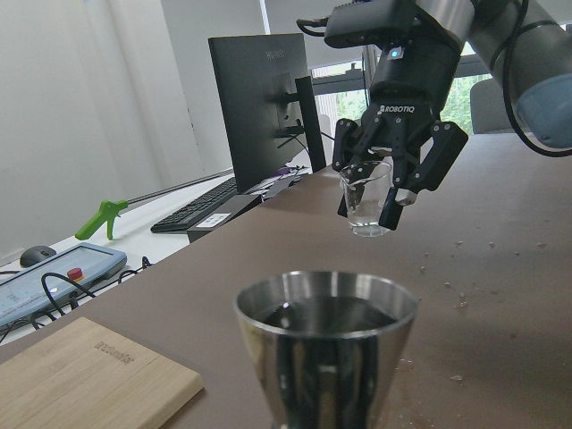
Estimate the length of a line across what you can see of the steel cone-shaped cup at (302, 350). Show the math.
True size ≈ 5.2 cm
Edges: (248, 350), (401, 350)
Size in pixels = 401 − 248 = 153 px
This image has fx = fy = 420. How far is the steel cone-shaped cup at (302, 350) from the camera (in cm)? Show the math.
Depth = focal length × true size / size in pixels = 420 × 5.2 / 153 = 14.3 cm
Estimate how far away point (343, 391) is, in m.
0.13
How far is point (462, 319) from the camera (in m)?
0.43
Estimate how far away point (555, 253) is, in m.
0.51
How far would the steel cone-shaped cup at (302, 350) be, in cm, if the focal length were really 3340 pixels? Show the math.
Depth = focal length × true size / size in pixels = 3340 × 5.2 / 153 = 113.5 cm
